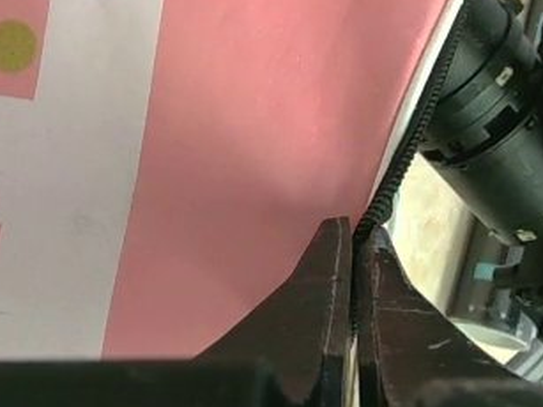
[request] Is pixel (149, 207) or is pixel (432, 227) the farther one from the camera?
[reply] pixel (432, 227)
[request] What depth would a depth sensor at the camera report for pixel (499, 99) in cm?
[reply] 21.7cm
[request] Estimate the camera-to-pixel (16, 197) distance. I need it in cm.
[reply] 16.8cm
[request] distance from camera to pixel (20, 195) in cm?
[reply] 16.8cm
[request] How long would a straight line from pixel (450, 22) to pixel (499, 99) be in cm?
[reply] 7.6cm
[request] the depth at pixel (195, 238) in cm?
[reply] 16.2cm
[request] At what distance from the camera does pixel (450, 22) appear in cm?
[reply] 14.9cm
